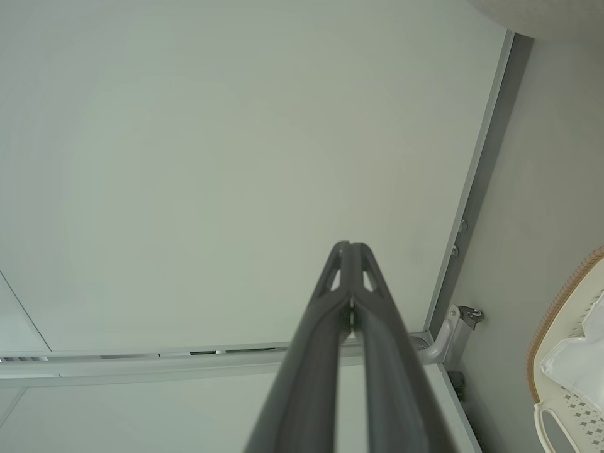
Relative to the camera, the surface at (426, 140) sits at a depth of 667 mm.
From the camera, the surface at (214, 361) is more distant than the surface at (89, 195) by 169 mm.
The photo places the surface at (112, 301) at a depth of 882 mm.
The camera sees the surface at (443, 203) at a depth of 745 mm.
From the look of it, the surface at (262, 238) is 795 mm from the camera.
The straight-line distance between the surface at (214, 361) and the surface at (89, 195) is 520 mm.
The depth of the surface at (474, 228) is 809 mm.
